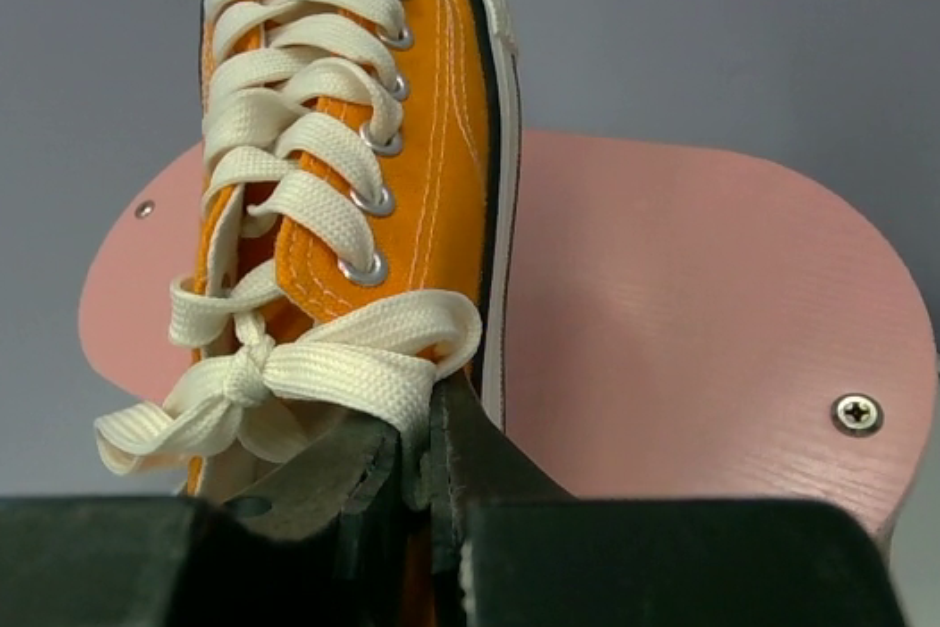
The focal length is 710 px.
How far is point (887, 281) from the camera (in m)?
0.208
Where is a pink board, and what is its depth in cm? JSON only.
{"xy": [701, 297], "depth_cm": 23.0}
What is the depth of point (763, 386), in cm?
20.5
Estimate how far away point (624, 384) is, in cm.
22.4
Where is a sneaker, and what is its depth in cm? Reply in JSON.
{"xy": [347, 284], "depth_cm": 13.5}
